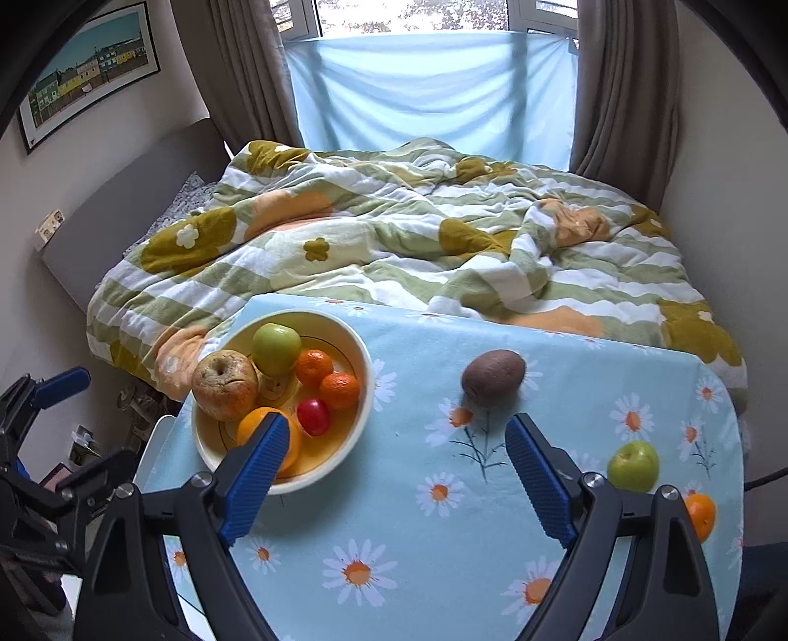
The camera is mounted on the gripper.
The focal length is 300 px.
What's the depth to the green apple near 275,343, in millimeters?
Looking through the camera, the green apple near 275,343 is about 284 mm away.
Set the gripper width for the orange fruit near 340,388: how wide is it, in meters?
The real-world width of the orange fruit near 340,388 is close to 0.038 m.
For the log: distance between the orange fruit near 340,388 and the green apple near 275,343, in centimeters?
The actual distance between the orange fruit near 340,388 and the green apple near 275,343 is close to 8.3 cm.
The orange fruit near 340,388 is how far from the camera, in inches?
In this image, the depth of the orange fruit near 340,388 is roughly 10.3 in.
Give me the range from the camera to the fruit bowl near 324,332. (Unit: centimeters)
The fruit bowl near 324,332 sits 32.7 cm from the camera.
